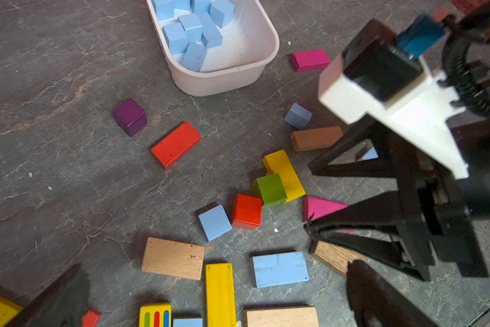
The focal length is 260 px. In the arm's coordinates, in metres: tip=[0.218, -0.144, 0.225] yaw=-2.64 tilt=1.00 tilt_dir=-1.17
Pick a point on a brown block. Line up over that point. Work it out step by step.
Brown block: at (172, 258)
Going straight down, the gripper lands at: (189, 283)
Gap right in the image ≈ -0.019 m
Gap up in the image ≈ 0.020 m
Image right, in the arm's axes = (cos(yaw), sin(yaw)) = (cos(-2.64), sin(-2.64)) = (-0.877, -0.481)
Image up, in the arm's axes = (-sin(yaw), cos(yaw)) = (0.481, -0.877)
Move = gap right × image right + gap up × image up = -0.019 × (-0.877, -0.481) + 0.020 × (0.481, -0.877) = (0.026, -0.008) m
Goal = tip + move = (0.218, -0.144) + (0.026, -0.008) = (0.244, -0.152) m
Length of the move = √(0.026² + (-0.008)²) = 0.027 m
Already lined up (within 0.02 m)? 0.027 ≥ 0.02, so no
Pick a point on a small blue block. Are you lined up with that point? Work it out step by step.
Small blue block: at (281, 268)
Going straight down, the gripper lands at: (189, 283)
Gap right in the image ≈ 0.099 m
Gap up in the image ≈ 0.013 m
Image right, in the arm's axes = (cos(yaw), sin(yaw)) = (cos(-2.64), sin(-2.64)) = (-0.877, -0.481)
Image up, in the arm's axes = (-sin(yaw), cos(yaw)) = (0.481, -0.877)
Move = gap right × image right + gap up × image up = 0.099 × (-0.877, -0.481) + 0.013 × (0.481, -0.877) = (-0.081, -0.059) m
Goal = tip + move = (0.218, -0.144) + (-0.081, -0.059) = (0.137, -0.203) m
Length of the move = √((-0.081)² + (-0.059)²) = 0.100 m
Lined up (within 0.02 m)? 0.100 ≥ 0.02, so no
